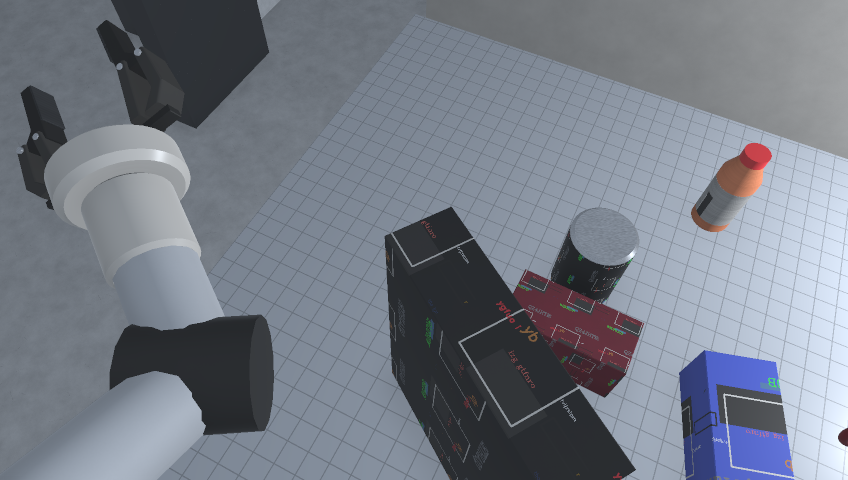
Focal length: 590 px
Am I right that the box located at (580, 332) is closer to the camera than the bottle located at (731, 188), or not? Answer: yes
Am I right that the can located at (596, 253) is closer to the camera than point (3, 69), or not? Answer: yes
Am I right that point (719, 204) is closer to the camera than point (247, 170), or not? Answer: yes
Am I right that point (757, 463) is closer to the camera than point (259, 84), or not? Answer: yes
